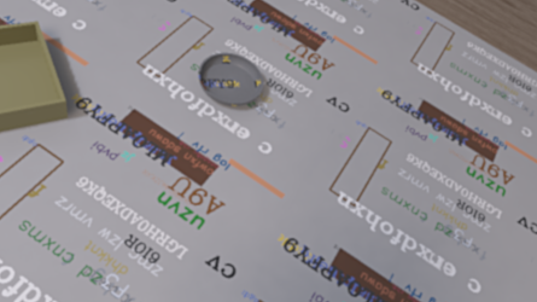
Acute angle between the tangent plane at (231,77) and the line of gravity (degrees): 90°
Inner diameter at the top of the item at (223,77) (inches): 2 inches
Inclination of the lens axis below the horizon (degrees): 52°
